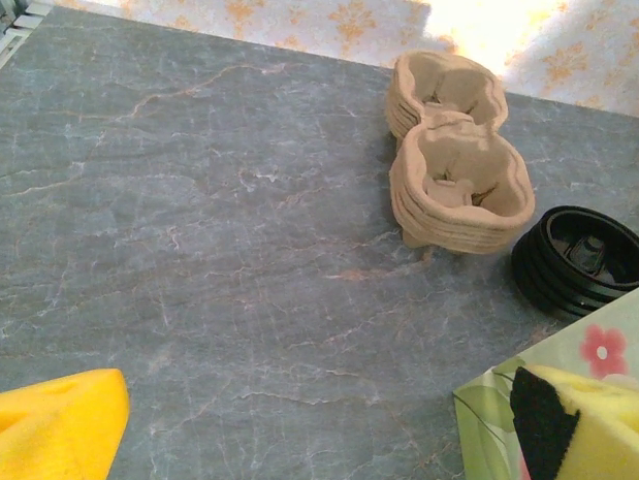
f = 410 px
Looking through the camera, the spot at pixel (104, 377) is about 3.4 inches away.
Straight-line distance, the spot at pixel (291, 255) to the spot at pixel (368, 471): 6.7 inches.
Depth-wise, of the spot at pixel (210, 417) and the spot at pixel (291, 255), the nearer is the spot at pixel (210, 417).
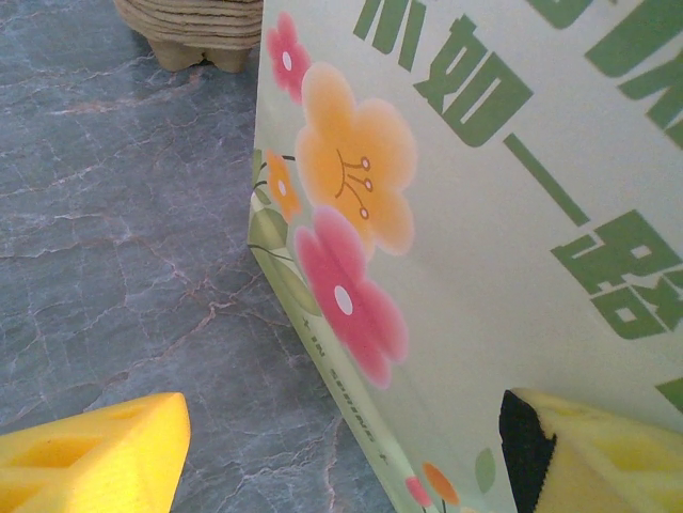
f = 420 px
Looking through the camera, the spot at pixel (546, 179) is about 2.9 inches away.
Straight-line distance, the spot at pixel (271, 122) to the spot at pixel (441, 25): 4.0 inches.
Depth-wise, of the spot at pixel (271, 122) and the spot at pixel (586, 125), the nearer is the spot at pixel (586, 125).
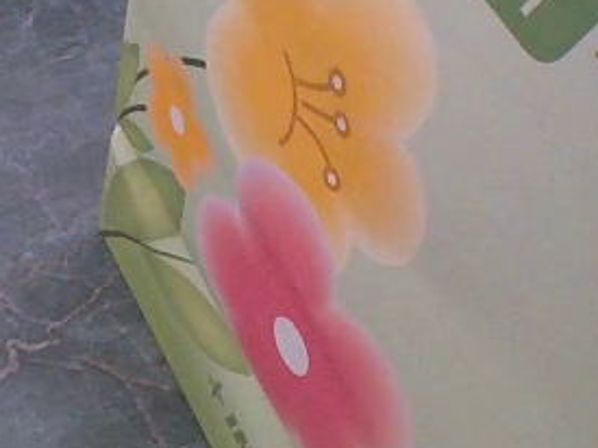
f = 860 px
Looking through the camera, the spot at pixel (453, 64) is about 4.0 inches away.
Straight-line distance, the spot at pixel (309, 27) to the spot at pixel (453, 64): 1.2 inches.
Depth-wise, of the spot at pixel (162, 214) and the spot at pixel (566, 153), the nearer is the spot at pixel (566, 153).
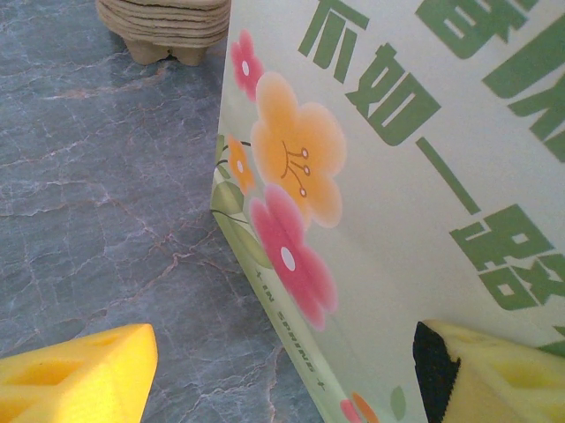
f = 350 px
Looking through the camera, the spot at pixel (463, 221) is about 3.0 inches away.
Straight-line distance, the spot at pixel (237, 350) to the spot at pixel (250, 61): 6.8 inches.
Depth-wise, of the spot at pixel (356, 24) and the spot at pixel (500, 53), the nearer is the spot at pixel (500, 53).
